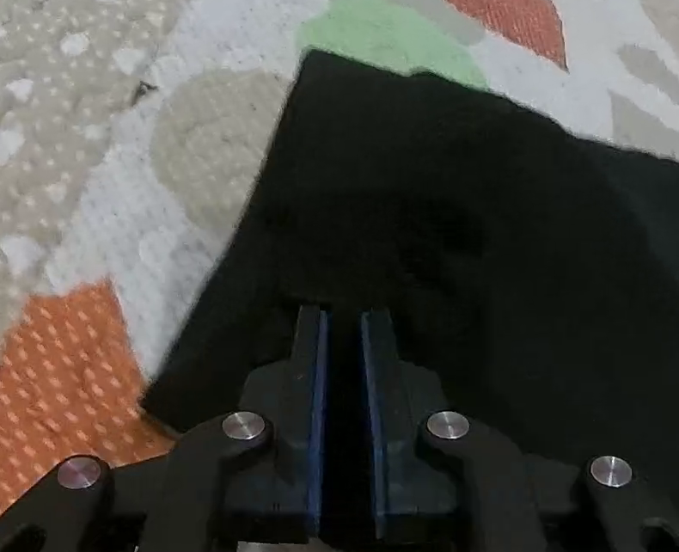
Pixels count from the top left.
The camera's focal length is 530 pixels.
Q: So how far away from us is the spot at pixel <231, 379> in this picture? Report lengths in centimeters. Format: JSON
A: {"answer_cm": 13.2}
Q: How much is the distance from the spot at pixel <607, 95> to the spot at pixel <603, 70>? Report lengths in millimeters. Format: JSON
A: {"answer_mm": 25}
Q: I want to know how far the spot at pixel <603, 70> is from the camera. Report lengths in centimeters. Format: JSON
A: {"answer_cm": 28.0}
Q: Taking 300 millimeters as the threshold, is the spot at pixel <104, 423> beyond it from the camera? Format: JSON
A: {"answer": false}
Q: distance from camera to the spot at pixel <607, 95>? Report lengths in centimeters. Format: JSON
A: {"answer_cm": 26.9}
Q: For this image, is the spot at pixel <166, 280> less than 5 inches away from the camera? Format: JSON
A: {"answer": false}
